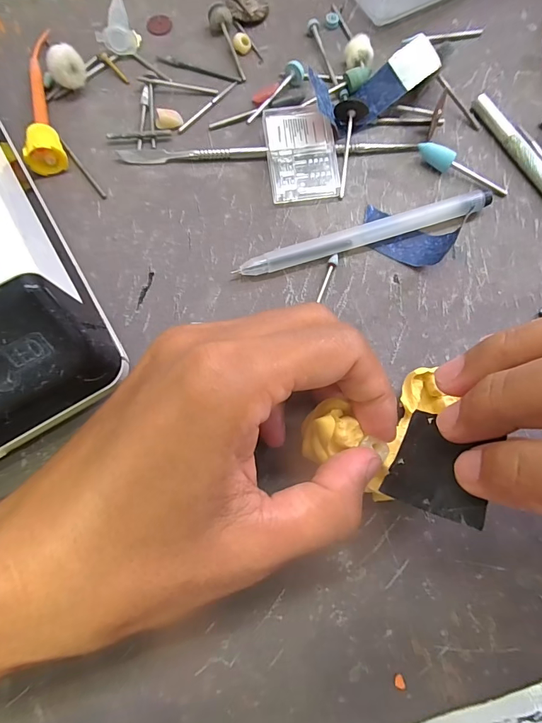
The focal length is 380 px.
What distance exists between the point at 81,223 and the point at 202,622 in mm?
185

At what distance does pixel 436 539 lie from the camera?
6.21 inches

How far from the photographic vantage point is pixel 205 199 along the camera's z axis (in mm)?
192

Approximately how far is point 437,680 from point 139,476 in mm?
143

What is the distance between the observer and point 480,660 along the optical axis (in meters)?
0.148

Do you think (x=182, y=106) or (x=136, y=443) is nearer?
(x=136, y=443)

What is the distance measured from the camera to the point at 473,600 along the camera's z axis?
0.503ft

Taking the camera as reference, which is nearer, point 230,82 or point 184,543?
point 184,543

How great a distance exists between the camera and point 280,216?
7.49 inches

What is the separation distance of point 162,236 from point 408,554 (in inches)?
7.05

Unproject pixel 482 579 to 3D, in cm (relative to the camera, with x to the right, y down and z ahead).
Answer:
(8.5, 8.8, 15.5)

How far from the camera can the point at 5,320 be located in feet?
0.354

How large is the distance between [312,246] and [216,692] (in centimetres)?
18.5

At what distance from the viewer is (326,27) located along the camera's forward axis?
0.217 meters

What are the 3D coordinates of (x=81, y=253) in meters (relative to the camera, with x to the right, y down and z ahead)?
(-0.091, -0.052, 0.184)

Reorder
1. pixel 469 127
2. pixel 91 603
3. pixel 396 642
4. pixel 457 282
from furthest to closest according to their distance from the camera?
1. pixel 469 127
2. pixel 457 282
3. pixel 396 642
4. pixel 91 603

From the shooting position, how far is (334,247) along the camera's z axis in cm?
18.2

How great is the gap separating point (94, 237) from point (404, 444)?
16.8 centimetres

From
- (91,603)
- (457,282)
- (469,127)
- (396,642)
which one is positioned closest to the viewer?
(91,603)

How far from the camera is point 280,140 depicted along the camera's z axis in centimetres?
19.0

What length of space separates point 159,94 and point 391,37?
13.5 cm

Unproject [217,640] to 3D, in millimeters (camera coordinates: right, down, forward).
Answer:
(-20, 107, 147)

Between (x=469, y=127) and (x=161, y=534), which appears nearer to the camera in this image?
(x=161, y=534)
